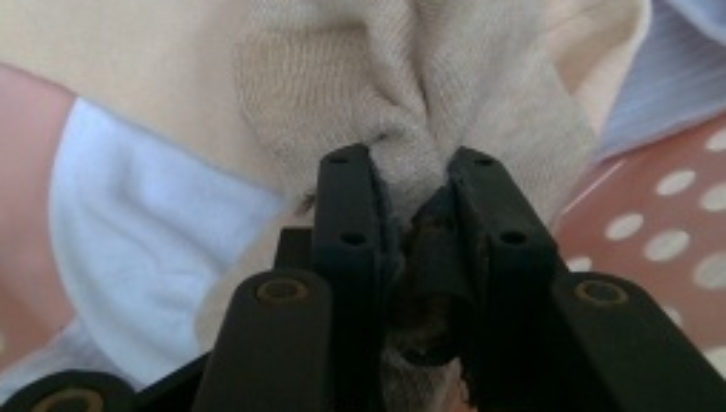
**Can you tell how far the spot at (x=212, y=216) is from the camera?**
14.2 cm

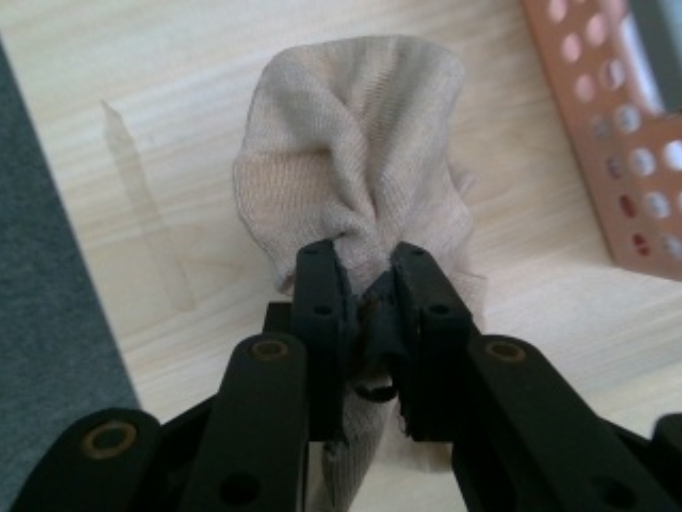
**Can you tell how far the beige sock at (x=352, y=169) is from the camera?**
9.9 cm

